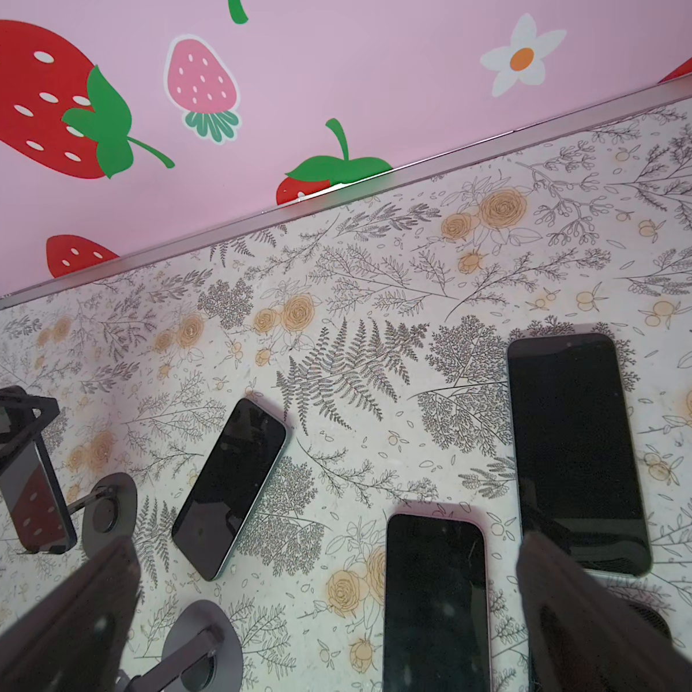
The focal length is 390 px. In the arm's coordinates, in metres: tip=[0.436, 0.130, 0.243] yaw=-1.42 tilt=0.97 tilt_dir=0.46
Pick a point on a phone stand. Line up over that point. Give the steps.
Phone stand: pixel (109, 506)
Where the gripper would land: (453, 545)
Gap right in the picture ≈ -0.366 m
Gap up in the picture ≈ 0.032 m
Picture right, in the arm's axes = (cos(yaw), sin(yaw)) = (cos(-1.42), sin(-1.42)) = (0.150, -0.989)
Picture up, in the arm's axes = (-sin(yaw), cos(yaw)) = (0.989, 0.150)
Move = gap right × picture right + gap up × picture up = -0.366 × (0.150, -0.989) + 0.032 × (0.989, 0.150) = (-0.023, 0.367) m
New position = tip + move = (0.436, 0.130) + (-0.023, 0.367) = (0.413, 0.497) m
Length of the move = √((-0.023)² + 0.367²) = 0.368 m
Lined up to begin with (within 0.02 m)? 0.368 ≥ 0.02, so no
